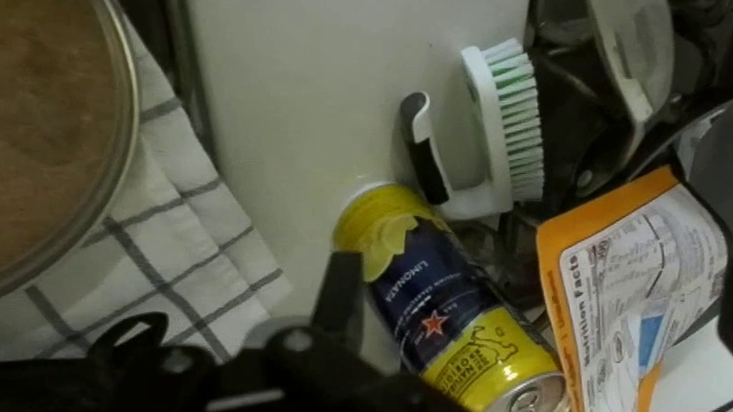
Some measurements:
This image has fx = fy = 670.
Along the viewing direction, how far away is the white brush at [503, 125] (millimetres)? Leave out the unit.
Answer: 327
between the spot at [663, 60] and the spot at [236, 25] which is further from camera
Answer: spot at [236, 25]
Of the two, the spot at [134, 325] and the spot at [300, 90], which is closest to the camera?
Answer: spot at [134, 325]
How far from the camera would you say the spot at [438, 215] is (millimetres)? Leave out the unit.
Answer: 349
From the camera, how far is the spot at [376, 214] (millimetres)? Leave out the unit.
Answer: 339
